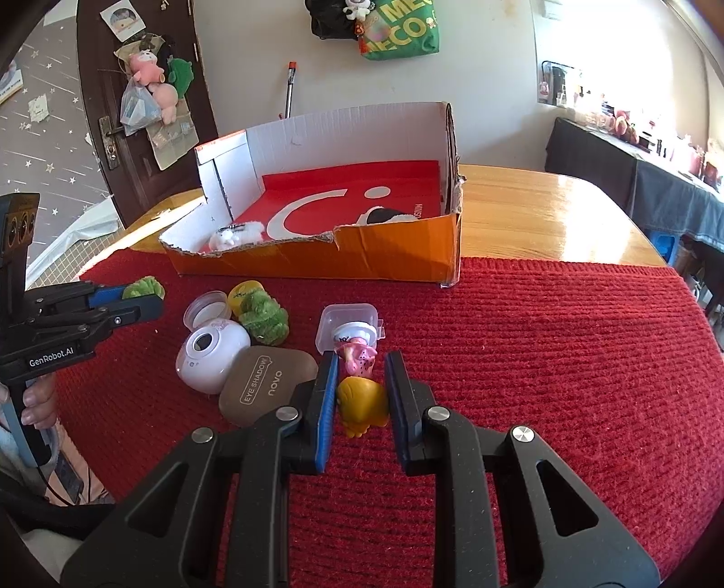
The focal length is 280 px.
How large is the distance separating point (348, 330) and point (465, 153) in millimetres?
1270

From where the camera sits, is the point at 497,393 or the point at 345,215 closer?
the point at 497,393

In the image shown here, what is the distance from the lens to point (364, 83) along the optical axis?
99.9 cm

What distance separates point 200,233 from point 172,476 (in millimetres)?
296

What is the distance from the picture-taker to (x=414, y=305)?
179 mm

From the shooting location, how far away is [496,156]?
1063 mm

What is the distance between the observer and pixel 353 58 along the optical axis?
916 millimetres

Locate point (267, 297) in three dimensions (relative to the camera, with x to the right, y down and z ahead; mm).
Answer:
(-53, 4, 157)

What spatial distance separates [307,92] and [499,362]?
1406 mm

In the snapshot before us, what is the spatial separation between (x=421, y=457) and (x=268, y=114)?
1564mm

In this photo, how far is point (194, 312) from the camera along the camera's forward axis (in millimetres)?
196

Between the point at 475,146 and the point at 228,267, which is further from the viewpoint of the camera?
the point at 475,146

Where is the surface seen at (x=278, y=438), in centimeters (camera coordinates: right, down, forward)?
(-2.1, 3.9, 6.5)

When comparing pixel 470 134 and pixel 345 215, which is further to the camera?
pixel 470 134

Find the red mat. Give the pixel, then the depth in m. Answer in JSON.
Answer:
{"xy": [543, 362], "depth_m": 0.131}

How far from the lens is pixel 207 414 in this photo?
13.6 centimetres

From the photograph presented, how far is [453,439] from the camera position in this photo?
0.208 feet

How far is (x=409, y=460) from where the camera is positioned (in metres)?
0.06

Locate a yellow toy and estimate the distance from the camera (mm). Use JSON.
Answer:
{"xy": [362, 405], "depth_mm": 98}
